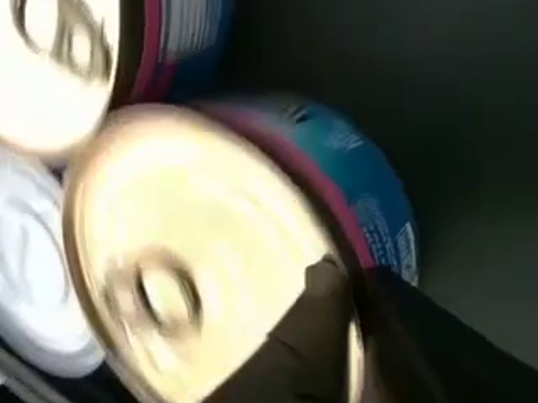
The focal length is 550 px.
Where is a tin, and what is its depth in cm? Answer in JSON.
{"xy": [298, 131], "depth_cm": 11.1}
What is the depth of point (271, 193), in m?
0.107
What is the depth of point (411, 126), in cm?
12.1
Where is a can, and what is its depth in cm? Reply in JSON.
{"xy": [197, 234], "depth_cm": 11.9}
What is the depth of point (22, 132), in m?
0.136
